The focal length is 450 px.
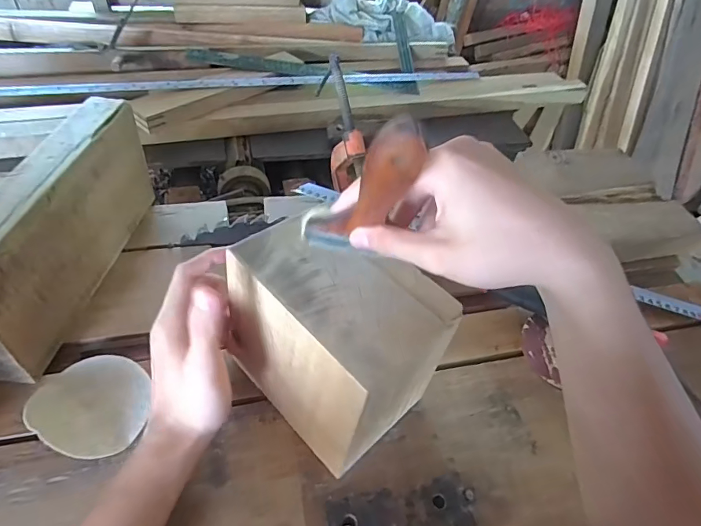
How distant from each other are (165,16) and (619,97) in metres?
2.052

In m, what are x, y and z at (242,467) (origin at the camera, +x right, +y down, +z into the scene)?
(-0.087, 0.164, 0.362)

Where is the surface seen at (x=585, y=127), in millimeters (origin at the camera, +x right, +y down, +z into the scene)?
(1185, -684, 2281)

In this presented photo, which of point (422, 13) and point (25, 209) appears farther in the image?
point (422, 13)

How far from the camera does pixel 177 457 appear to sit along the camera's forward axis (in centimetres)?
30.4

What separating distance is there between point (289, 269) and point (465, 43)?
2689mm

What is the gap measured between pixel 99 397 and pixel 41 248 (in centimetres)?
13.3

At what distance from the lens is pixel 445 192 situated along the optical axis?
252mm

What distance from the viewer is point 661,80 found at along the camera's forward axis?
2.011 m

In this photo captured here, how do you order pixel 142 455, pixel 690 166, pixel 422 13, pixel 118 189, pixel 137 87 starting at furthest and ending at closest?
1. pixel 690 166
2. pixel 422 13
3. pixel 137 87
4. pixel 118 189
5. pixel 142 455

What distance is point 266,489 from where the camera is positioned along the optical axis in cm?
35.3

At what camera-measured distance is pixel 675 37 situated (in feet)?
6.361

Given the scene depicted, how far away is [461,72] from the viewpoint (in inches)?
40.67

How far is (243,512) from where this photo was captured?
33.9 cm

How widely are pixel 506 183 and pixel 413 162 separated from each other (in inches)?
2.45

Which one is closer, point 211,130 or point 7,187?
point 7,187

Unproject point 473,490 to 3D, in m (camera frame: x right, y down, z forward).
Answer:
(0.100, 0.184, 0.366)

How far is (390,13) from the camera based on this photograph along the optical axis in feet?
3.730

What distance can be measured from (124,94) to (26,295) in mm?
536

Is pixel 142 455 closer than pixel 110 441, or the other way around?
pixel 142 455

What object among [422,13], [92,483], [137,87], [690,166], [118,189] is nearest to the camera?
[92,483]

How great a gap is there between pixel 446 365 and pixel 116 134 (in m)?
0.405

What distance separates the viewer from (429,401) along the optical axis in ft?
1.362
